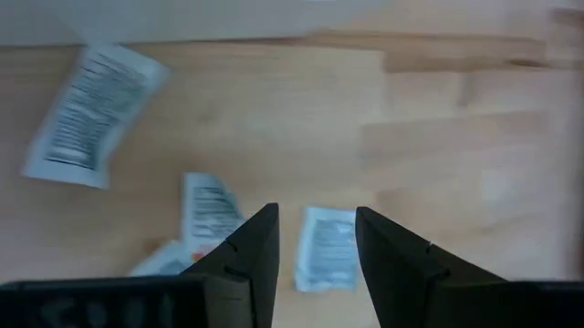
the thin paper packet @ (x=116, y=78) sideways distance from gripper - Left: 8.2 cm.
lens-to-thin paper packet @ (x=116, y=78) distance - 11.8 cm.
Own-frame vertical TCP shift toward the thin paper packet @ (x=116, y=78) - Up.
